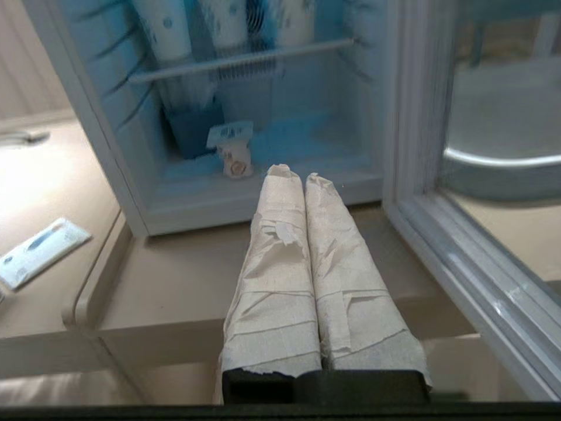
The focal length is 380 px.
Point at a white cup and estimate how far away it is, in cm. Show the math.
Location: (172, 40)
Endpoints: (145, 31), (187, 25)
Apparent span = sqrt((187 - 145)^2 + (31 - 25)^2) = 42 px
Real span: about 5.7 cm
Depth = focal length * real span / apparent span = 380 * 5.7 / 42 = 51.6 cm
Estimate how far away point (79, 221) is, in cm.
61.4
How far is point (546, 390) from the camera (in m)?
0.263
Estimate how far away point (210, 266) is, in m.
0.489
